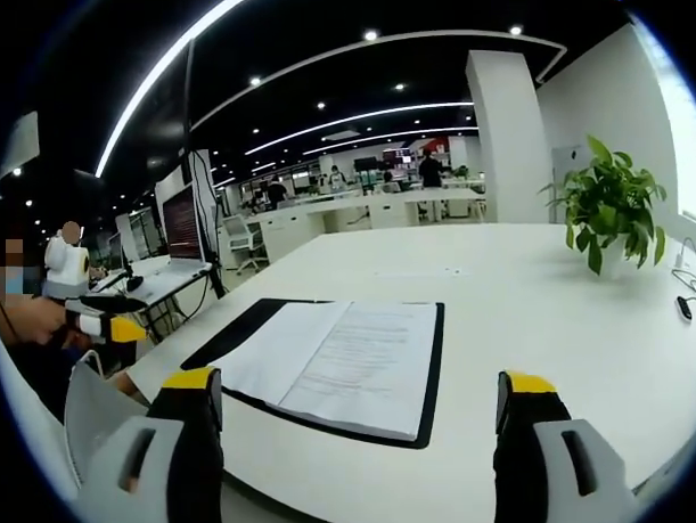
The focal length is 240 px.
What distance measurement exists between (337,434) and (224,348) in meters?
0.33

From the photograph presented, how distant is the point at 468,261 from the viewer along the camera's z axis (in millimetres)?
652

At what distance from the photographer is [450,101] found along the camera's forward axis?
3.97 meters

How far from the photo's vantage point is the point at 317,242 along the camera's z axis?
3.973ft

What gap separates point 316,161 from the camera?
590.8cm

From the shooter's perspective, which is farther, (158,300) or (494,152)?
(494,152)

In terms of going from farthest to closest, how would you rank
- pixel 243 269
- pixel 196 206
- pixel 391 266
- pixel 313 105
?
pixel 313 105 → pixel 243 269 → pixel 391 266 → pixel 196 206

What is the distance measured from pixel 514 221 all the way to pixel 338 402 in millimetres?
2909

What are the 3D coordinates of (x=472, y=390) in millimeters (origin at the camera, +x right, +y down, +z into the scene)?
(163, 168, 253)

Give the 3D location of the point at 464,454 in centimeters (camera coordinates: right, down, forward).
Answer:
(12.2, 20.3, 17.1)

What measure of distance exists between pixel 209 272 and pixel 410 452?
639 mm

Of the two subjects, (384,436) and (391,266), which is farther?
(391,266)

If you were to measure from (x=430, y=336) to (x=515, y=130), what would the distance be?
284.6 cm

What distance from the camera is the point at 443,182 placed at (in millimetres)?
4615

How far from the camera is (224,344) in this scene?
45.5 cm

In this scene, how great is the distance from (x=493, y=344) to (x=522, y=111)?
295.0 centimetres

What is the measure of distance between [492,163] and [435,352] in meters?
2.74

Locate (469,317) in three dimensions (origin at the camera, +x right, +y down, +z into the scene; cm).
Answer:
(23.0, 10.4, 40.5)

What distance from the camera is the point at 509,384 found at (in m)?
0.07

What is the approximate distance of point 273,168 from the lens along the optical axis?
5.85m

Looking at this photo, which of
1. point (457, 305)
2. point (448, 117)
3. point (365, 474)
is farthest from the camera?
point (448, 117)

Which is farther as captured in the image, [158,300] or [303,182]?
[303,182]

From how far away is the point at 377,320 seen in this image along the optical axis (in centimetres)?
44.1
